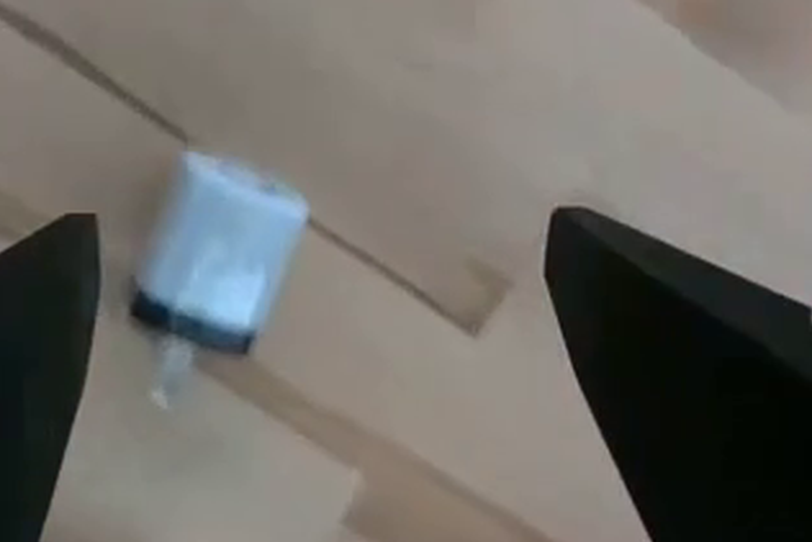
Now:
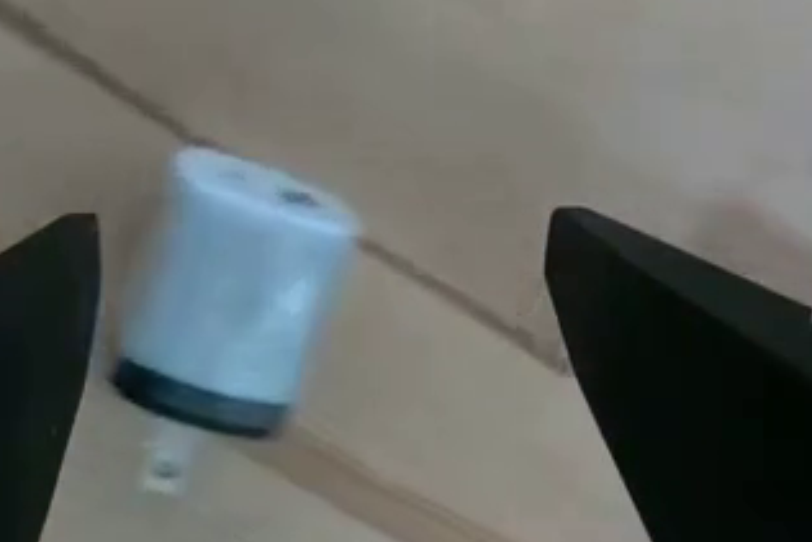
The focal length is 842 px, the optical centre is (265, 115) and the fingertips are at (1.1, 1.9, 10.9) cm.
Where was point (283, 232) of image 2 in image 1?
[259, 209]
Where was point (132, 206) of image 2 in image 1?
[146, 188]
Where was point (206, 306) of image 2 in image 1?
[201, 260]
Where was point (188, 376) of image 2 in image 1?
[186, 310]
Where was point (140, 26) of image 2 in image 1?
[155, 58]
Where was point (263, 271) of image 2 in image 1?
[243, 236]
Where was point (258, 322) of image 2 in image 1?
[237, 274]
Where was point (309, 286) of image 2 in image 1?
[274, 251]
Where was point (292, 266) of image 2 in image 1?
[263, 235]
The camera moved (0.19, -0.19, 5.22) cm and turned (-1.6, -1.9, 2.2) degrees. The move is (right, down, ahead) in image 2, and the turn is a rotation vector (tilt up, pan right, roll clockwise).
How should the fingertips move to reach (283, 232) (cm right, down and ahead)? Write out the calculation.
Match in image 1: (259, 209)
Lens distortion: small
Corrected for the turn = (259, 209) rotated by (1.6, 1.9, -2.2) degrees = (290, 185)
Parallax in y = 185 − 232 = -47 px
Pixels from centre = 185 − 115 = 70 px
Depth = (focal length × move down − pixels from centre × move ahead) / parallax = (842 × (-0.19) − 70 × 5.22) / (-47) = (-159.98 − 365.4) / (-47) = -525.38 / (-47) = 11.2 cm
Right of the camera = (x − centre x) × depth / focal length = (283 − 265) × 11.2 / 842 = 0.2 cm
Down from the camera = (y − centre y) × depth / focal length = (232 − 115) × 11.2 / 842 = 1.6 cm
Offset = (right, down, depth) − fingertips = (0.2, 1.6, 11.2) − (1.1, 1.9, 10.9) = (-0.9, -0.3, 0.3) cm
Between the fingers? yes
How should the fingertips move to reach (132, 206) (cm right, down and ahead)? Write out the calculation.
Match in image 1: (146, 188)
Lens distortion: small
Corrected for the turn = (146, 188) rotated by (1.6, 1.9, -2.2) degrees = (177, 168)
Parallax in x = 177 − 132 = 45 px
Pixels from centre = 177 − 265 = -88 px
Depth = (focal length × move right − pixels from centre × move ahead) / parallax = (842 × 0.19 − (-88) × 5.22) / 45 = (159.98 − (-459.36)) / 45 = 619.34 / 45 = 13.8 cm
Right of the camera = (x − centre x) × depth / focal length = (132 − 265) × 13.8 / 842 = -2.2 cm
Down from the camera = (y − centre y) × depth / focal length = (206 − 115) × 13.8 / 842 = 1.5 cm
Offset = (right, down, depth) − fingertips = (-2.2, 1.5, 13.8) − (1.1, 1.9, 10.9) = (-3.3, -0.4, 2.9) cm
Between the fingers? no
